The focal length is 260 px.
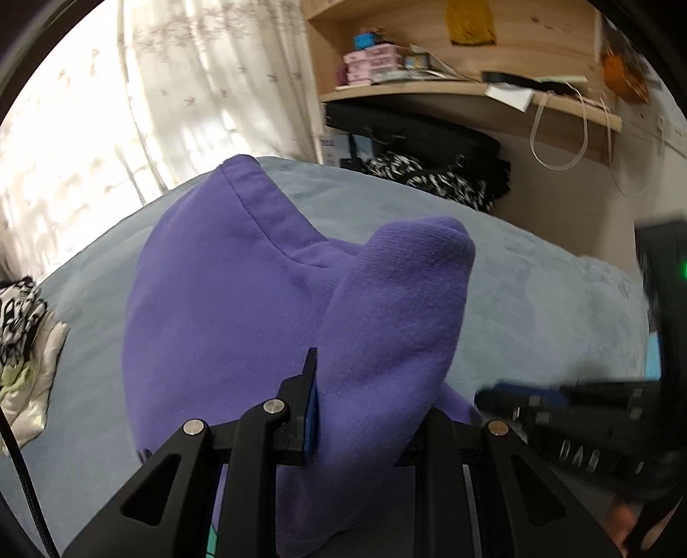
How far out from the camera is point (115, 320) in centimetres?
35.7

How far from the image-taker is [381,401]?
0.069 meters

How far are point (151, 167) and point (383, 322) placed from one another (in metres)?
1.342

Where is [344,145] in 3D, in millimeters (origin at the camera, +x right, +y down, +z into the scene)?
(8, -678, 1100)

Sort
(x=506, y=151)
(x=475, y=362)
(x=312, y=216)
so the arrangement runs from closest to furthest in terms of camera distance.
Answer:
(x=475, y=362), (x=312, y=216), (x=506, y=151)

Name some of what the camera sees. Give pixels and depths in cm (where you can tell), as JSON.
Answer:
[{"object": "shelf", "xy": [472, 87], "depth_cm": 48.8}, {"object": "purple sweatshirt", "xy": [241, 309]}, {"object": "grey-blue bed", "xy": [536, 300], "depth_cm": 27.2}]

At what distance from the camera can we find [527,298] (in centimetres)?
27.8

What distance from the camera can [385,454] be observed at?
64 mm

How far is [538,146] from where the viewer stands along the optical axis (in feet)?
2.047

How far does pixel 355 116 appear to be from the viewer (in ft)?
2.922

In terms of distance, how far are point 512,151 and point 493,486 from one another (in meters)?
1.049

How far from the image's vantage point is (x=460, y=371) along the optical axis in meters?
0.225

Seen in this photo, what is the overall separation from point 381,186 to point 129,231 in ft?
2.820

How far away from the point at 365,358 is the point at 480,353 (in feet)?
0.684

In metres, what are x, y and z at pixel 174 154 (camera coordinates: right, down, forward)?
(-0.781, -0.640, 0.928)

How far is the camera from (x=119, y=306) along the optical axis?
15.33 inches

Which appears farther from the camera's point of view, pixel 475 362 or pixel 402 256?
pixel 475 362

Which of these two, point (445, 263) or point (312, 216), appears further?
point (312, 216)
